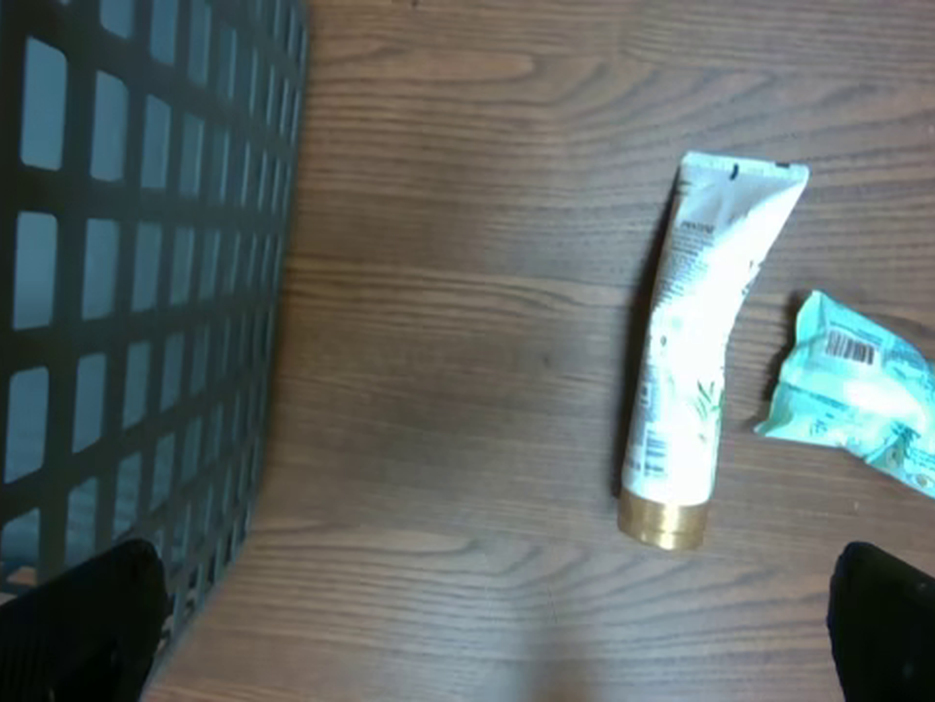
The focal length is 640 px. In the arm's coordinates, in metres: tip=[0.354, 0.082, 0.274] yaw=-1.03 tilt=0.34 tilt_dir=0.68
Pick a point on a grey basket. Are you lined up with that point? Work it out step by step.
Grey basket: pixel (76, 223)
Where the gripper would land: (509, 355)
Error right in the picture ≈ -0.105 m
Error up in the picture ≈ 0.058 m
Picture right, in the arm's axes = (cos(yaw), sin(yaw)) = (cos(-1.03), sin(-1.03)) = (0.515, -0.857)
Picture up, in the arm's axes = (-sin(yaw), cos(yaw)) = (0.857, 0.515)
Move = error right * picture right + error up * picture up = -0.105 * (0.515, -0.857) + 0.058 * (0.857, 0.515) = (-0.004, 0.120) m
Goal = tip + move = (0.354, 0.082) + (-0.004, 0.120) = (0.350, 0.202) m
Distance to move = sqrt((-0.004)^2 + 0.120^2) = 0.120 m
Lined up (within 0.02 m)? 0.120 >= 0.02, so no
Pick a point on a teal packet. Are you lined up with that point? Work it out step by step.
Teal packet: pixel (885, 406)
Where the gripper would land: (509, 355)
Error right in the picture ≈ 0.193 m
Error up in the picture ≈ -0.018 m
Picture right, in the arm's axes = (cos(yaw), sin(yaw)) = (cos(-1.03), sin(-1.03)) = (0.515, -0.857)
Picture up, in the arm's axes = (-sin(yaw), cos(yaw)) = (0.857, 0.515)
Move = error right * picture right + error up * picture up = 0.193 * (0.515, -0.857) + (-0.018) * (0.857, 0.515) = (0.084, -0.175) m
Goal = tip + move = (0.354, 0.082) + (0.084, -0.175) = (0.438, -0.093) m
Distance to move = sqrt(0.084^2 + (-0.175)^2) = 0.194 m
Lined up (within 0.02 m)? 0.194 >= 0.02, so no
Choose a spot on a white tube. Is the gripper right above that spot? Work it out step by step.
White tube: pixel (739, 194)
Where the gripper would land: (509, 355)
Error right in the picture ≈ 0.112 m
Error up in the picture ≈ 0.088 m
Picture right, in the arm's axes = (cos(yaw), sin(yaw)) = (cos(-1.03), sin(-1.03)) = (0.515, -0.857)
Picture up, in the arm's axes = (-sin(yaw), cos(yaw)) = (0.857, 0.515)
Move = error right * picture right + error up * picture up = 0.112 * (0.515, -0.857) + 0.088 * (0.857, 0.515) = (0.133, -0.051) m
Goal = tip + move = (0.354, 0.082) + (0.133, -0.051) = (0.487, 0.031) m
Distance to move = sqrt(0.133^2 + (-0.051)^2) = 0.142 m
Lined up (within 0.02 m)? 0.142 >= 0.02, so no
